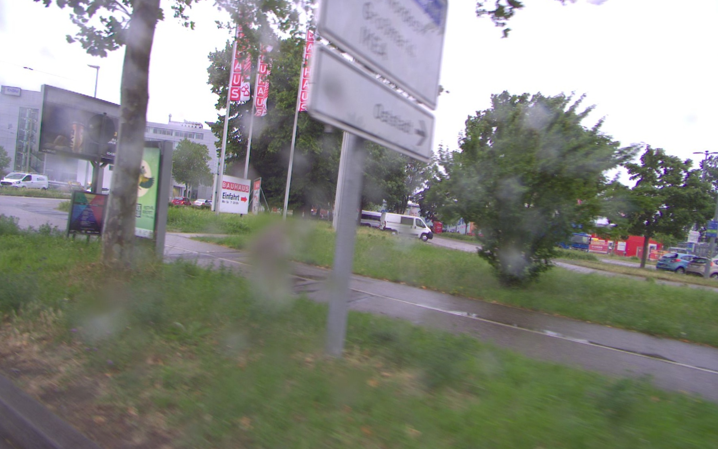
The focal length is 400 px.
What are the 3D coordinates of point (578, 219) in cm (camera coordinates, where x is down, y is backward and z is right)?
(-12, -1001, 547)

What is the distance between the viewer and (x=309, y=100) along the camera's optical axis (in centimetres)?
255

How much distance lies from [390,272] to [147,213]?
19.3 ft

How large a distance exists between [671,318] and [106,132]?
12607 mm

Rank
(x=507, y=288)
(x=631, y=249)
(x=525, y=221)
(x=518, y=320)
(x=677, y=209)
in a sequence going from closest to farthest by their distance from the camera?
(x=518, y=320), (x=507, y=288), (x=525, y=221), (x=677, y=209), (x=631, y=249)

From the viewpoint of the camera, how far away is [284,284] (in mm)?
7842

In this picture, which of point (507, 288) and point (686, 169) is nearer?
point (507, 288)

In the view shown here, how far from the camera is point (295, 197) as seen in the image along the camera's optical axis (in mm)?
43730

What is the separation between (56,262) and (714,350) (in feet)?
33.4

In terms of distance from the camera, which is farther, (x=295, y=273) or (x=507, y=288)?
(x=507, y=288)

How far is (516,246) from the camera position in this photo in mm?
10161

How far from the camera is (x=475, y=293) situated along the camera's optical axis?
904 cm

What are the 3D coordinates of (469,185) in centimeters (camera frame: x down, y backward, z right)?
(-87, -927, 257)

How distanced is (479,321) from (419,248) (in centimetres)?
620

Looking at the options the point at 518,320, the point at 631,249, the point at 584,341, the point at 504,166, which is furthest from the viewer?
the point at 631,249

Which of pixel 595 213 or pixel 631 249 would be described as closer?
pixel 595 213

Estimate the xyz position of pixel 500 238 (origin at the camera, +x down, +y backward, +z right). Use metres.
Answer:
(0.36, -10.53, 3.71)

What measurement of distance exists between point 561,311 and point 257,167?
45062mm

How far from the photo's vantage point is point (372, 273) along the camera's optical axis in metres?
10.2

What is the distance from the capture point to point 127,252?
211 inches

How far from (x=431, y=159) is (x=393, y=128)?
0.72m

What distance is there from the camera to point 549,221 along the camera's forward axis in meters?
9.73

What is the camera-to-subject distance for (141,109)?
5.19 metres
